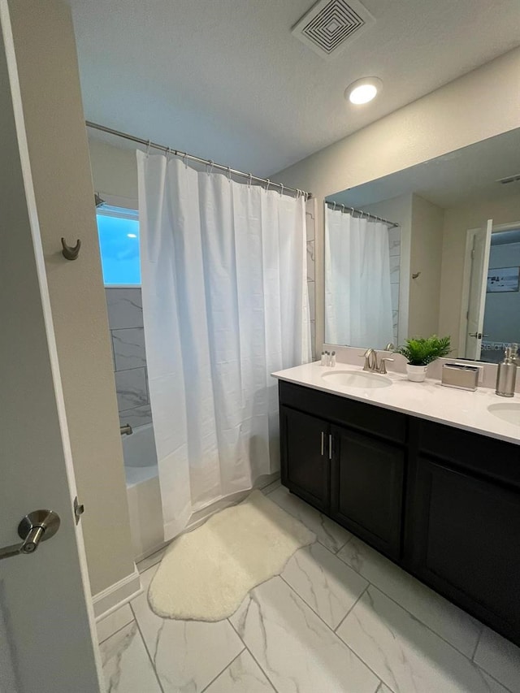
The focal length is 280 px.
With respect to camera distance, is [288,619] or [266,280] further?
[266,280]

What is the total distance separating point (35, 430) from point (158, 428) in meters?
0.96

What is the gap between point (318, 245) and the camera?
2090 millimetres

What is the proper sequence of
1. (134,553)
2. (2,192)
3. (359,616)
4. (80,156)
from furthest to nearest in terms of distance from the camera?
(134,553)
(359,616)
(80,156)
(2,192)

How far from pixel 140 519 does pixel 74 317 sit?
1116 millimetres

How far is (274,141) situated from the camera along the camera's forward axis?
1.82m

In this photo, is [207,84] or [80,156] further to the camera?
[207,84]

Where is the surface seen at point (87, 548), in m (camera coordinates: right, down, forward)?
(-0.74, 0.87, 1.20)

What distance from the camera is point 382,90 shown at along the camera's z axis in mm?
1400

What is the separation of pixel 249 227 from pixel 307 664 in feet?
6.77

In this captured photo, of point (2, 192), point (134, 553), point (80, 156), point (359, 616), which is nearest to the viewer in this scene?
point (2, 192)

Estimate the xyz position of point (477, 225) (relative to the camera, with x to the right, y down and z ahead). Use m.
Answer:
(1.09, -0.61, 1.39)

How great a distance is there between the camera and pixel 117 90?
1.37m

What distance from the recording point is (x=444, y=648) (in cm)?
109

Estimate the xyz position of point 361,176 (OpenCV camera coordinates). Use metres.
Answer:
(0.64, -1.07, 1.76)

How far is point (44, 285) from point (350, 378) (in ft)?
5.44

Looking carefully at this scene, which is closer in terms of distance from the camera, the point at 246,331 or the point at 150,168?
the point at 150,168

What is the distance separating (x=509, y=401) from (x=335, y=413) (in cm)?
76

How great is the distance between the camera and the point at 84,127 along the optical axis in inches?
40.4

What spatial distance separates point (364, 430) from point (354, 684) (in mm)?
907

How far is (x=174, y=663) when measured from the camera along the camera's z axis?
3.52 ft

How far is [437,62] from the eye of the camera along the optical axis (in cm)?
125

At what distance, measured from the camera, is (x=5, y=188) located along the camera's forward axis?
47 centimetres
